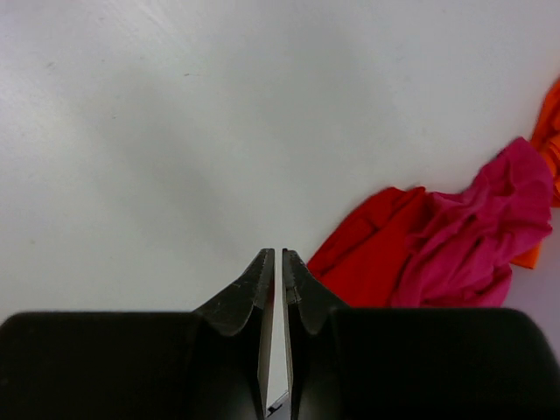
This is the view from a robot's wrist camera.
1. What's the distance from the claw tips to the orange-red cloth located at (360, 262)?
0.265 metres
